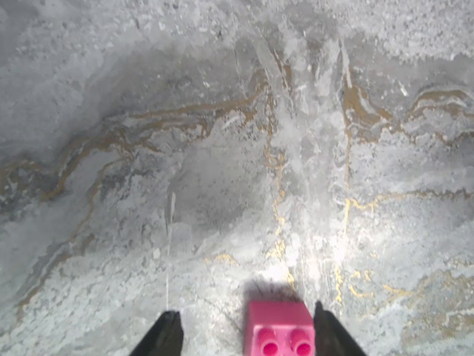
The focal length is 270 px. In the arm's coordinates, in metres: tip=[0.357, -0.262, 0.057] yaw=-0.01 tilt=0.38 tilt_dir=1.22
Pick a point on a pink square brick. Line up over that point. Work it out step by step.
Pink square brick: pixel (280, 339)
Where the gripper would land: (237, 268)
Offset right in the picture ≈ 0.018 m
Offset up in the picture ≈ -0.025 m
Picture right, in the arm's axes = (cos(yaw), sin(yaw)) = (cos(-0.01), sin(-0.01)) = (1.000, -0.010)
Picture up, in the arm's axes = (-sin(yaw), cos(yaw)) = (0.010, 1.000)
Move = offset right × picture right + offset up × picture up = 0.018 × (1.000, -0.010) + (-0.025) × (0.010, 1.000) = (0.018, -0.025) m
Goal = tip + move = (0.357, -0.262) + (0.018, -0.025) = (0.375, -0.287) m
Distance to move = √(0.018² + (-0.025)²) = 0.031 m
Lined up before the move (within 0.02 m)? 0.031 ≥ 0.02, so no
